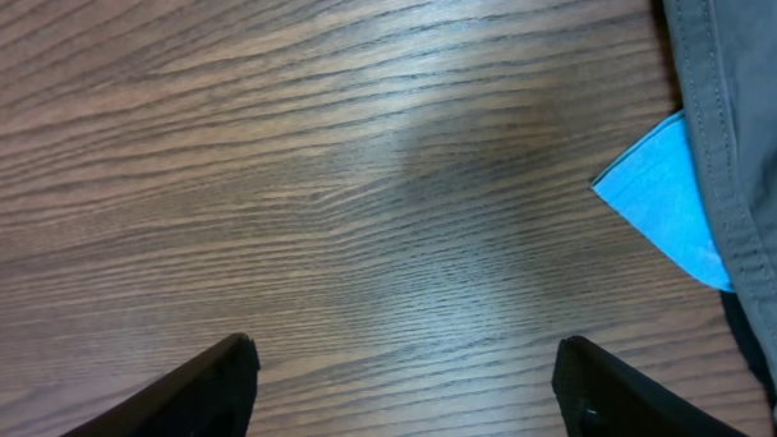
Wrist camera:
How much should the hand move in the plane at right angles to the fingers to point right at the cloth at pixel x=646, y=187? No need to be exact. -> 10 centimeters right, 1 centimeter up
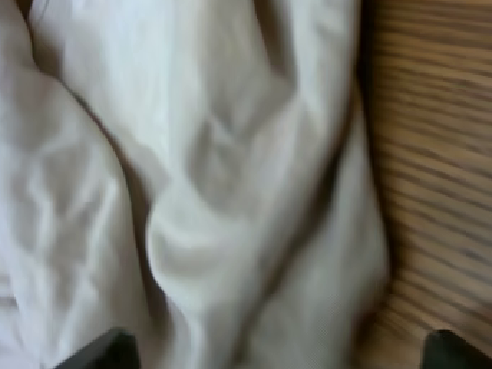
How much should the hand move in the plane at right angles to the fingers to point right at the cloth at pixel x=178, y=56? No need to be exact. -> 3 centimeters left, 5 centimeters up
